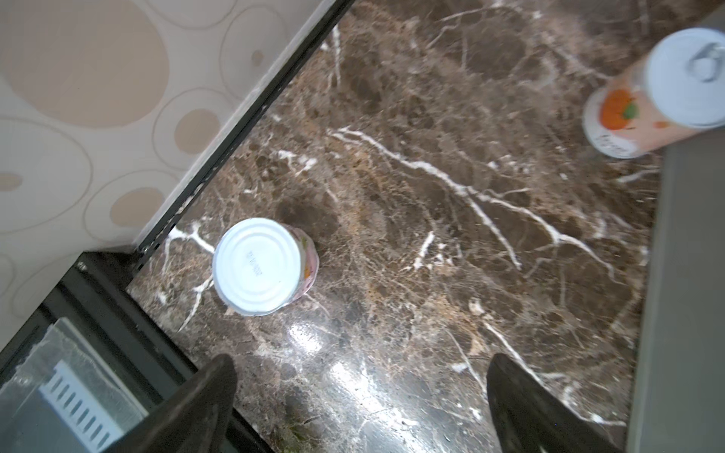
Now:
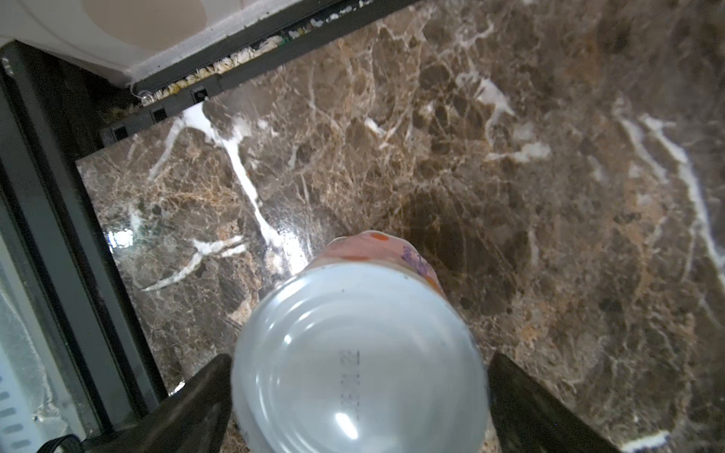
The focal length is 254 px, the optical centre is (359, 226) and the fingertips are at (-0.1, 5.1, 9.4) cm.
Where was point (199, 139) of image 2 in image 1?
[180, 241]
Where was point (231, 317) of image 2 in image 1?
[226, 314]
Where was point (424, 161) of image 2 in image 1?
[273, 191]
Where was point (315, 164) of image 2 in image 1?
[232, 219]
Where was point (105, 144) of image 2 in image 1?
[135, 277]
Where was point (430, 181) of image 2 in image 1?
[280, 197]
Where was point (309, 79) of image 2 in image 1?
[215, 190]
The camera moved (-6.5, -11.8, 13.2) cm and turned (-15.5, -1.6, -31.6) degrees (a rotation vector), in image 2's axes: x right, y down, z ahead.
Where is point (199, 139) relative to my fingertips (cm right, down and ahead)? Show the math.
Match in image 1: (180, 241)
Lens distortion: small, but non-square pixels can throw off triangulation
Depth ≈ 13.6 cm
Right of the camera ≈ -8.5 cm
Down from the camera ≈ -4.4 cm
From the fingertips = (right, down, depth) - fingertips = (-8.5, -4.4, 13.6) - (-0.1, 5.1, 9.4) = (-8.4, -9.5, 4.2) cm
Between the fingers? no
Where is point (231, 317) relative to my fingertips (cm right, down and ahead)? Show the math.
Match in image 1: (226, 314)
Lens distortion: small
Corrected for the turn = (226, 314) rotated by (15.5, 1.6, 31.6) degrees = (229, 168)
Shift in y = 168 - 317 = -149 px
Pixels from centre = 168 - 226 = -58 px
Depth = (focal length · move down - pixels from centre · move ahead) / shift = (254 · (-11.8) - (-58) · 13.2) / (-149) = (-2997.2 - (-765.6)) / (-149) = -2231.6 / (-149) = 15.0 cm
Right of the camera ≈ -7.6 cm
Down from the camera ≈ 5.0 cm
From the fingertips = (right, down, depth) - fingertips = (-7.6, 5.0, 15.0) - (-0.1, 5.1, 9.4) = (-7.5, -0.1, 5.6) cm
Between the fingers? no
